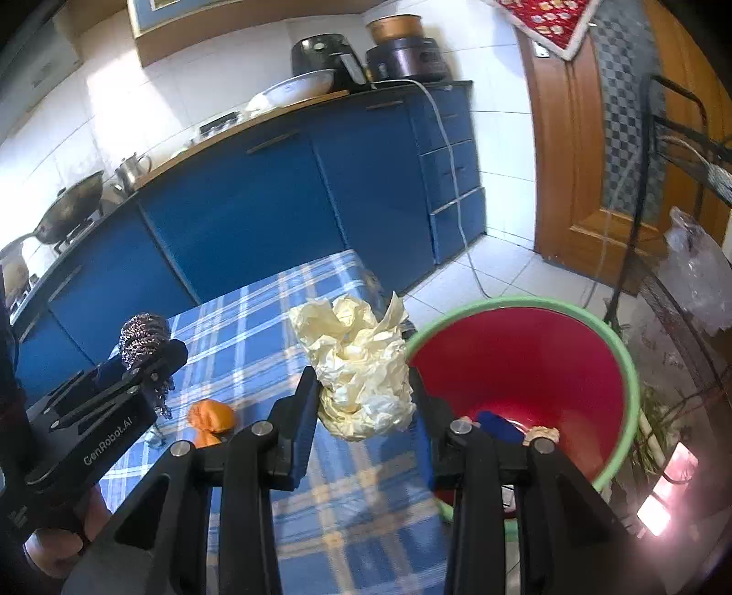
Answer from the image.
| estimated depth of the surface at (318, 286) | 0.37 meters |
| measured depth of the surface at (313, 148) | 0.67 meters |
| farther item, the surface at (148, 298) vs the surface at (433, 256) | the surface at (433, 256) |
